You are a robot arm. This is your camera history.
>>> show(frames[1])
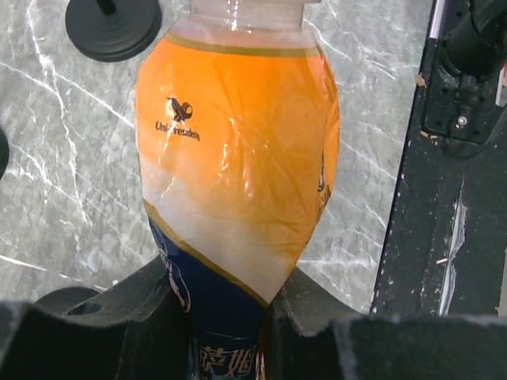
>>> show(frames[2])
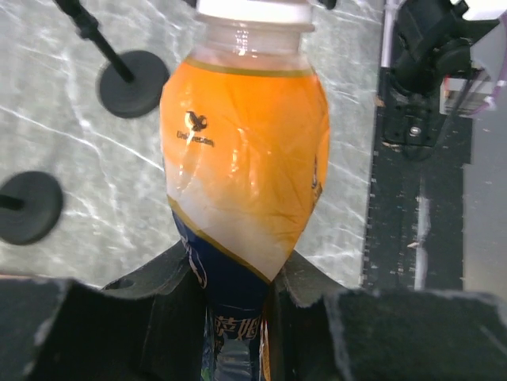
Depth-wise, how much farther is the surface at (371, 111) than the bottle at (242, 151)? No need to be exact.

Roughly 362 mm.

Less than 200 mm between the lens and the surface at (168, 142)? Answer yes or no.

Yes.

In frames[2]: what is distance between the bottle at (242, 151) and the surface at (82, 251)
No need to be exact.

Roughly 433 mm.

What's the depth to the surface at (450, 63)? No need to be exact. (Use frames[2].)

Roughly 331 mm.

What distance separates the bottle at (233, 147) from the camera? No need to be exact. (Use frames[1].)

Roughly 75 mm.

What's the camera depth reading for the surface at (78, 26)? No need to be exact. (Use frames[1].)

Roughly 443 mm.

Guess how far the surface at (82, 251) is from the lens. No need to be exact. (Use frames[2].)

Roughly 428 mm.

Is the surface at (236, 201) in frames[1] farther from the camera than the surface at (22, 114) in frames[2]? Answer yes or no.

No.

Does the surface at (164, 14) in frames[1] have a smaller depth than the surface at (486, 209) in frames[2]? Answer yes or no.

No.

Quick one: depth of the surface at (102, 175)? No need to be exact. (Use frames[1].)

Roughly 412 mm.

